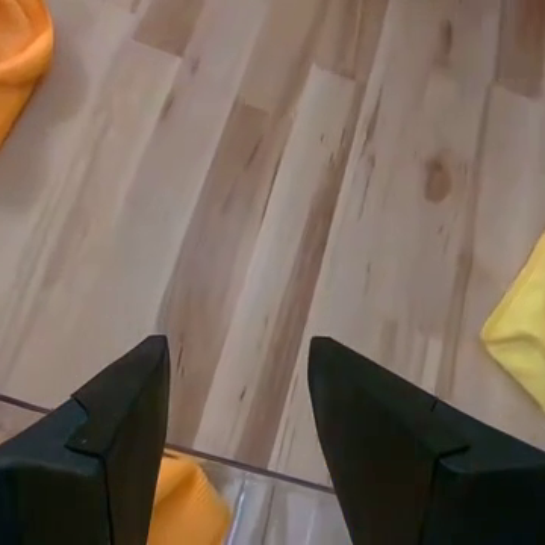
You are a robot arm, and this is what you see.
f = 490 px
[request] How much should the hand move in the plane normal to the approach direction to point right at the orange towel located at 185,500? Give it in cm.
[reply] left by 2 / down by 13
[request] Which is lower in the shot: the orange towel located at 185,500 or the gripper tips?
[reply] the orange towel located at 185,500
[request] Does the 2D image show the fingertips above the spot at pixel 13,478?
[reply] yes
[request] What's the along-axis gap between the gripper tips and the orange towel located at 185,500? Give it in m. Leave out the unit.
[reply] 0.09
